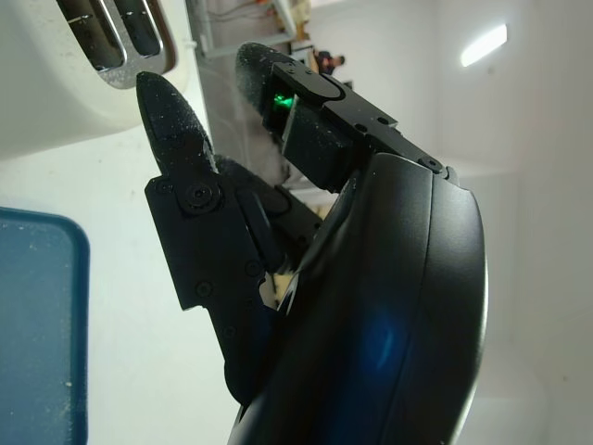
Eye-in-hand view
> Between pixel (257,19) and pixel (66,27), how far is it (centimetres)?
About 277.5 centimetres, straight-line.
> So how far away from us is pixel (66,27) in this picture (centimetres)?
I'd estimate 10.5 centimetres.
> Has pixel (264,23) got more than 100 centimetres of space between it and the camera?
Yes.
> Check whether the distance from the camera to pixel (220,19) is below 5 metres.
Yes.
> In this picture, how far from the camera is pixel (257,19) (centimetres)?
About 236.0 centimetres.
